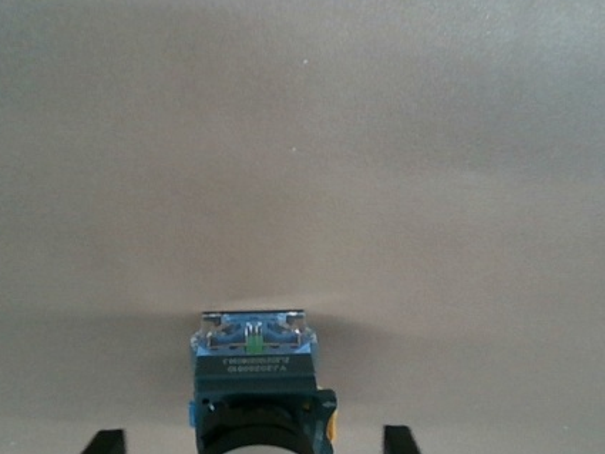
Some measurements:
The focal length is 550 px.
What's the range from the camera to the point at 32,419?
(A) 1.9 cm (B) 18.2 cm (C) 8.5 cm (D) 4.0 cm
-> B
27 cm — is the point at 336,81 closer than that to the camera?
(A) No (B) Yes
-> B
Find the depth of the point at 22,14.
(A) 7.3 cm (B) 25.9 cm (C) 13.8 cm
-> C
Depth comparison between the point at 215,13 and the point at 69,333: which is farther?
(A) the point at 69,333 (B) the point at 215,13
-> A
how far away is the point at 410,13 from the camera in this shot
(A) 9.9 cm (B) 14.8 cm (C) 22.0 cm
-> B
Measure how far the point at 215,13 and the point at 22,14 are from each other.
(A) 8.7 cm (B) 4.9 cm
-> B
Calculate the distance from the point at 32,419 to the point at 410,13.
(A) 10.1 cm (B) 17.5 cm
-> B
